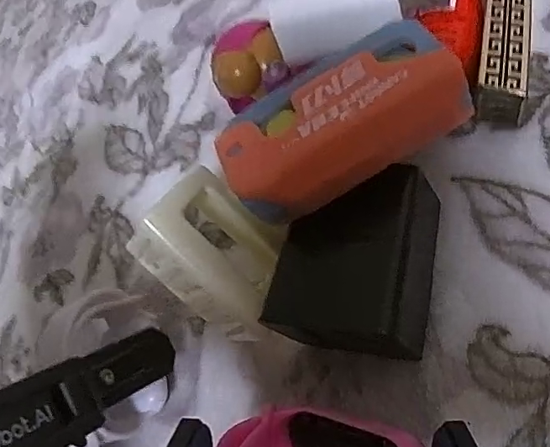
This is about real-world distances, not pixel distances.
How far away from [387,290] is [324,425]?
0.128 ft

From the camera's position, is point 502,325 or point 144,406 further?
point 144,406

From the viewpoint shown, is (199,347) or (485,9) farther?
(199,347)

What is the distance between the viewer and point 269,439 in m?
0.130

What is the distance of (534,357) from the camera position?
0.124m

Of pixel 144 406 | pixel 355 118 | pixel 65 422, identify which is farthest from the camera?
pixel 144 406

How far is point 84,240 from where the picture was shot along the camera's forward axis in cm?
26.6

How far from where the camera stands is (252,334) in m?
0.161

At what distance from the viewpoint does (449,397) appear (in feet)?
0.438

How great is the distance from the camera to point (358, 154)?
0.430ft

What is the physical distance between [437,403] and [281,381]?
54 mm

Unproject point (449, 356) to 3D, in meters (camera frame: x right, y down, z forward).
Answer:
(0.050, 0.037, 0.138)

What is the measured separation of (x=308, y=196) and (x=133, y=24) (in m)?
0.258

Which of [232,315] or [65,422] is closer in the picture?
[65,422]

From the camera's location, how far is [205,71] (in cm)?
25.6

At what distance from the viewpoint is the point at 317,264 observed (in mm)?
142

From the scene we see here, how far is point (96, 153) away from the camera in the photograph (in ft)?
0.959

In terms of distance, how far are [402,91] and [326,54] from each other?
4.7 cm

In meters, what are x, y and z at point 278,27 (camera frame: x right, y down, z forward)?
(0.000, -0.064, 0.161)

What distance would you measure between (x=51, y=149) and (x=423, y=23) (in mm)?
267

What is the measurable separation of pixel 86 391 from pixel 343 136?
0.091 m

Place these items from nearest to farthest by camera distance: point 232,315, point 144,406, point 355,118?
point 355,118, point 232,315, point 144,406

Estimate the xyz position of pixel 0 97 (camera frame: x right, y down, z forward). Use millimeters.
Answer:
(-283, -138, 472)
